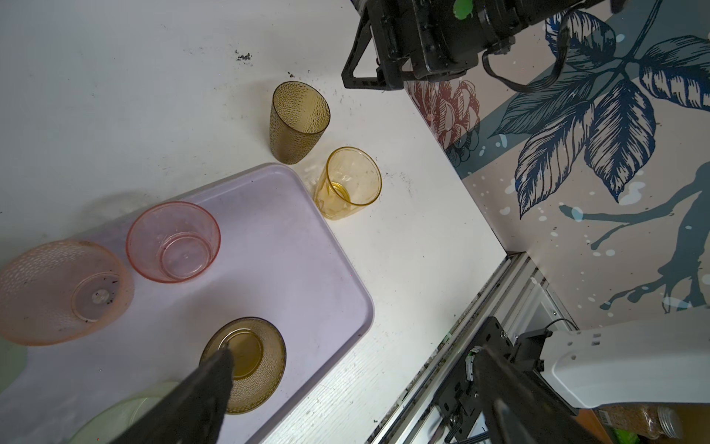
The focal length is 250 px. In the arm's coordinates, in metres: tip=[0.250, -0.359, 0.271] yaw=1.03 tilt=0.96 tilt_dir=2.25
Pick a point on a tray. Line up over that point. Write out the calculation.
Tray: at (279, 275)
Going straight down, the gripper lands at: (260, 343)
Error right in the picture ≈ 0.016 m
Error up in the picture ≈ 0.078 m
Picture right, in the arm's axes = (cos(yaw), sin(yaw)) = (cos(1.03), sin(1.03)) = (0.515, 0.857)
Picture up, in the arm's axes = (-sin(yaw), cos(yaw)) = (-0.857, 0.515)
Move = error right × picture right + error up × picture up = 0.016 × (0.515, 0.857) + 0.078 × (-0.857, 0.515) = (-0.059, 0.054) m
Goal = tip + move = (0.250, -0.359) + (-0.059, 0.054) = (0.191, -0.305) m
Distance to move = √((-0.059)² + 0.054²) = 0.080 m
Lined up before the move (within 0.02 m)? 0.080 ≥ 0.02, so no
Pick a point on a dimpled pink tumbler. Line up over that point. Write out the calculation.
Dimpled pink tumbler: at (173, 239)
Going straight down, the gripper lands at: (260, 343)
Error right in the picture ≈ -0.111 m
Error up in the picture ≈ 0.106 m
Picture right, in the arm's axes = (cos(yaw), sin(yaw)) = (cos(1.03), sin(1.03)) = (0.515, 0.857)
Picture up, in the arm's axes = (-sin(yaw), cos(yaw)) = (-0.857, 0.515)
Move = error right × picture right + error up × picture up = -0.111 × (0.515, 0.857) + 0.106 × (-0.857, 0.515) = (-0.148, -0.041) m
Goal = tip + move = (0.250, -0.359) + (-0.148, -0.041) = (0.102, -0.400) m
Distance to move = √((-0.148)² + (-0.041)²) = 0.154 m
Lined up before the move (within 0.02 m)? 0.154 ≥ 0.02, so no
